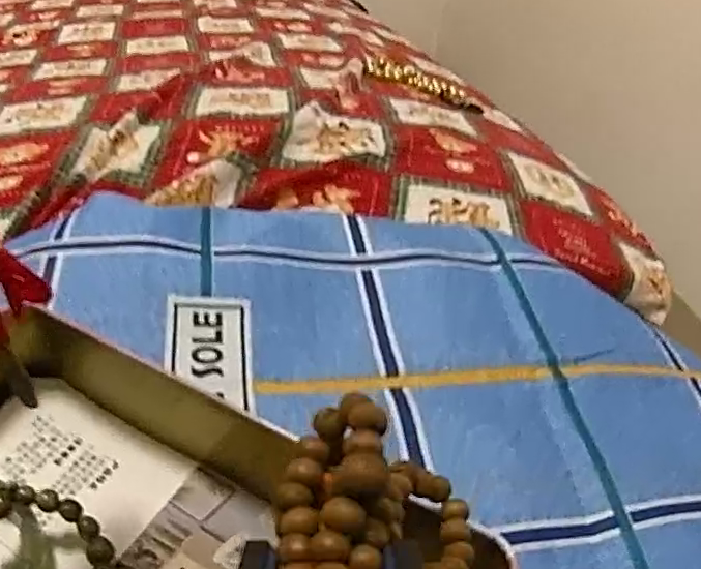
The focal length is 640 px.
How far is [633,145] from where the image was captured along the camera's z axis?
1424mm

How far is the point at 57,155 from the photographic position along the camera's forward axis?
0.398m

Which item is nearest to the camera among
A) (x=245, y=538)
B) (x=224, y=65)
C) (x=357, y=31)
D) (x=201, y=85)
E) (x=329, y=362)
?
(x=245, y=538)

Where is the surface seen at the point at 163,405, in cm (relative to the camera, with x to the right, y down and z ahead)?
(-6.3, 4.0, 20.5)

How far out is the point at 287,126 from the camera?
1.416 ft

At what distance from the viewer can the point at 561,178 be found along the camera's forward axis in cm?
54.5

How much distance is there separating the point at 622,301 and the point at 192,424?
14.46 inches

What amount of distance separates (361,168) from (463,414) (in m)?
0.227

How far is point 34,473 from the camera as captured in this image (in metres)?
0.201

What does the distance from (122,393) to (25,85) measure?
0.472 meters

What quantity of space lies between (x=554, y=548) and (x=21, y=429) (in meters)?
0.204

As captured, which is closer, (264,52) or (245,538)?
(245,538)

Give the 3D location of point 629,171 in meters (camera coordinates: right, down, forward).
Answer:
(0.681, -0.301, 1.450)

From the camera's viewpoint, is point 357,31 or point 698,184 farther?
point 698,184

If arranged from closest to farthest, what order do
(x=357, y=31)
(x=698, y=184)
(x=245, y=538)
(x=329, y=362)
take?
(x=245, y=538) < (x=329, y=362) < (x=357, y=31) < (x=698, y=184)

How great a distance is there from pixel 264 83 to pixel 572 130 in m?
1.295

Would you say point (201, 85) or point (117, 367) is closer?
point (117, 367)

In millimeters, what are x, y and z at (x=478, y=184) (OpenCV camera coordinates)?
(94, -75, 460)

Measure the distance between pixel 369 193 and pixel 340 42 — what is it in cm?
45.4

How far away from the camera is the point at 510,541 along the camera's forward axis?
0.678ft

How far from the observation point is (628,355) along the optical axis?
0.945 feet

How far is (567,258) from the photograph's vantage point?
0.425 metres

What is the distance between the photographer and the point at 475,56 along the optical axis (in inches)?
81.66
